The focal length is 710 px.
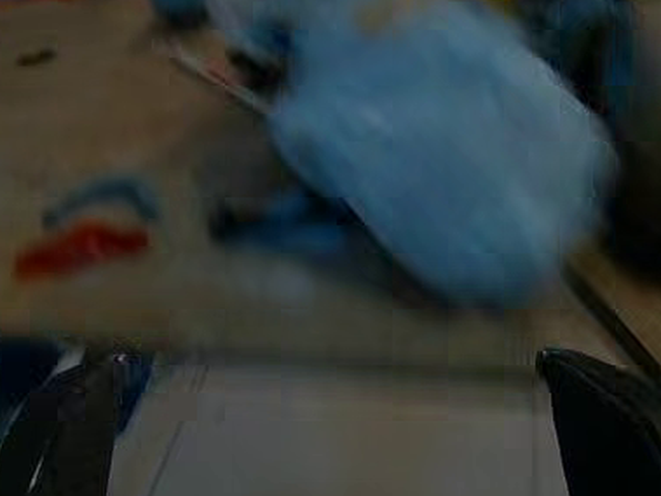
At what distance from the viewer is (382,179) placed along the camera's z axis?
24.0 centimetres

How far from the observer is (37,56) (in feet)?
1.82

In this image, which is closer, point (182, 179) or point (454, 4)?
point (454, 4)

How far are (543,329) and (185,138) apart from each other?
0.751 ft

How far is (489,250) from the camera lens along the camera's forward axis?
229 mm

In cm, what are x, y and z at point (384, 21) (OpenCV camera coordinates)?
(1.9, -7.9, 25.3)

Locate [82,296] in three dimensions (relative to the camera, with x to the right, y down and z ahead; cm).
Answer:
(-10.4, 2.0, 29.0)

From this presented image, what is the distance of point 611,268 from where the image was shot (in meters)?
0.24

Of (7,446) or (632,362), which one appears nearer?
(7,446)

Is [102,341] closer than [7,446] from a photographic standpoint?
No

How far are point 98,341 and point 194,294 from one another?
4.1cm

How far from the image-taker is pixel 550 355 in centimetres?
11.1

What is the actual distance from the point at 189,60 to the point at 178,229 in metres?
0.21

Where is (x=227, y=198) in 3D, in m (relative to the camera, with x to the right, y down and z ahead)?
(-0.048, -0.023, 0.326)

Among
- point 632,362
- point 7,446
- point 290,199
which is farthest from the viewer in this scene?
point 290,199

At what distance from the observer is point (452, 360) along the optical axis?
0.23 m

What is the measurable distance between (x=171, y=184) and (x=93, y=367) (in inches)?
10.22

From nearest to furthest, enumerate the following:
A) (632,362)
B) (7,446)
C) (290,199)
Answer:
1. (7,446)
2. (632,362)
3. (290,199)

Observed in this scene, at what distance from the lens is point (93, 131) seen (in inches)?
16.39

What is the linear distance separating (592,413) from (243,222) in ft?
0.74

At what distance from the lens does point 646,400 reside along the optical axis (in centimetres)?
8.6

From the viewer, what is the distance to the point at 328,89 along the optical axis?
256 millimetres

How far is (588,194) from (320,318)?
0.323 feet
